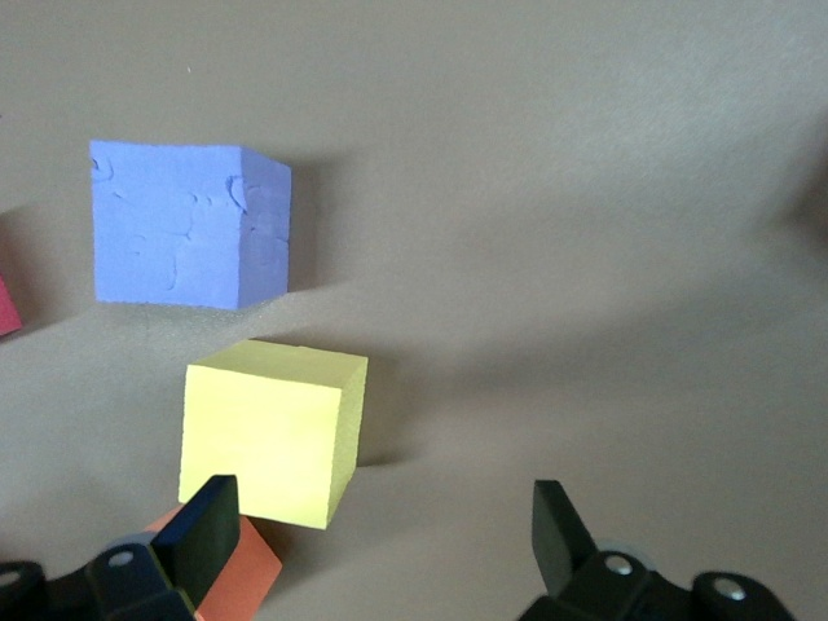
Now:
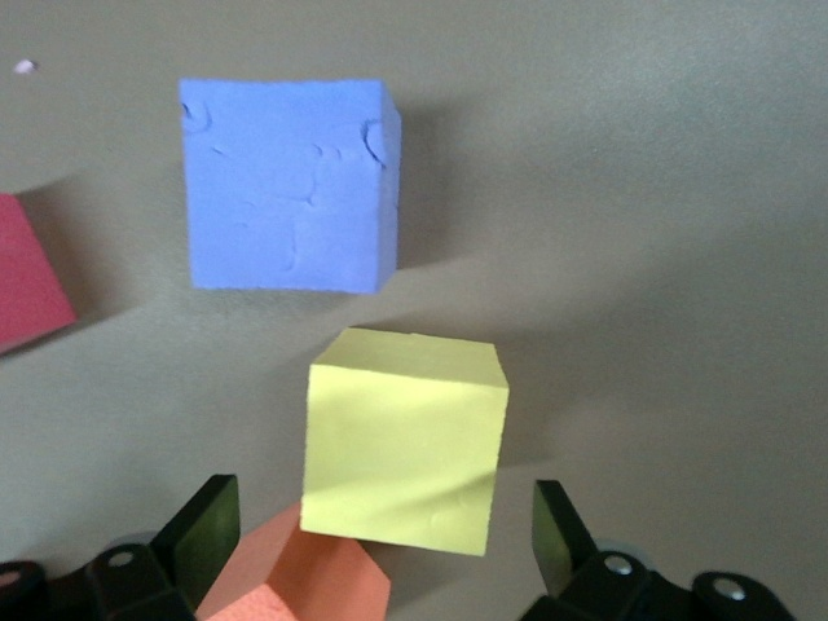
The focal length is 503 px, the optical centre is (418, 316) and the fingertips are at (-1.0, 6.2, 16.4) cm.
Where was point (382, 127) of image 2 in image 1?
[244, 181]
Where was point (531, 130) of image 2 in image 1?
[397, 180]
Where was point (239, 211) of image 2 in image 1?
[134, 242]
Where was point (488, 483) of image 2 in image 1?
[329, 467]
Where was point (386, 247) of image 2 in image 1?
[255, 273]
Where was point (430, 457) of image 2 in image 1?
[283, 443]
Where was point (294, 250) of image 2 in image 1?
[175, 273]
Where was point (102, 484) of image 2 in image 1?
[37, 469]
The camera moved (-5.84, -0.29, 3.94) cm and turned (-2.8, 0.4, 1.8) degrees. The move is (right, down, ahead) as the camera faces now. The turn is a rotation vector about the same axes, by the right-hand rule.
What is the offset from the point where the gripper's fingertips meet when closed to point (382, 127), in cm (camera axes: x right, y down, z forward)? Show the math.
Same point in image 1: (244, 181)
Lens distortion: small
Corrected for the turn = (244, 181) rotated by (2.8, -0.4, -1.8) degrees = (233, 160)
Parallax in x = 233 - 382 = -149 px
Pixels from centre = 233 - 418 = -185 px
Depth = (focal length × move right - pixels from centre × move ahead) / parallax = (503 × (-5.84) - (-185) × 3.94) / (-149) = (-2937.52 - (-728.9)) / (-149) = -2208.62 / (-149) = 14.8 cm
Right of the camera = (x - centre x) × depth / focal length = (382 - 418) × 14.8 / 503 = -1.1 cm
Down from the camera = (y - centre y) × depth / focal length = (127 - 316) × 14.8 / 503 = -5.6 cm
Offset = (right, down, depth) - fingertips = (-1.1, -5.6, 14.8) - (-1.0, 6.2, 16.4) = (-0.1, -11.8, -1.6) cm
Would the fingertips close on that exact spot? no
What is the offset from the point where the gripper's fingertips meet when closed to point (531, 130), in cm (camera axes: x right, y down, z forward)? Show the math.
Same point in image 1: (397, 180)
Lens distortion: small
Corrected for the turn = (397, 180) rotated by (2.8, -0.4, -1.8) degrees = (388, 154)
Parallax in x = 388 - 531 = -143 px
Pixels from centre = 388 - 418 = -30 px
Depth = (focal length × move right - pixels from centre × move ahead) / parallax = (503 × (-5.84) - (-30) × 3.94) / (-143) = (-2937.52 - (-118.2)) / (-143) = -2819.32 / (-143) = 19.7 cm
Right of the camera = (x - centre x) × depth / focal length = (531 - 418) × 19.7 / 503 = 4.4 cm
Down from the camera = (y - centre y) × depth / focal length = (130 - 316) × 19.7 / 503 = -7.3 cm
Offset = (right, down, depth) - fingertips = (4.4, -7.3, 19.7) - (-1.0, 6.2, 16.4) = (5.4, -13.5, 3.3) cm
Would the fingertips close on that exact spot? no
